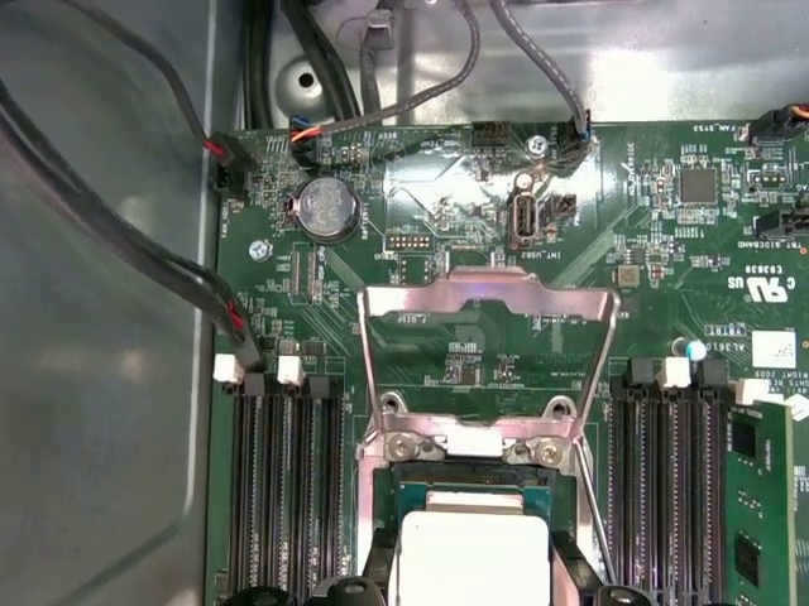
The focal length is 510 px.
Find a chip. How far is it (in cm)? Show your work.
Position in the image: (698, 182)
Opposite edges: (680, 186), (716, 186)
Size in pixels = 716 − 680 = 36 px
Physical size ≈ 1.1 cm
Distance = focal length × physical size ÷ size in pixels = 510 × 1.1 ÷ 36 = 15.6 cm
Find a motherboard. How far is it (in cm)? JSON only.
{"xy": [678, 215], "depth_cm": 16.3}
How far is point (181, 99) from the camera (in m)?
0.139
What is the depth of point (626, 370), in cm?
14.9
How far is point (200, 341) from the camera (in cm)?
17.0
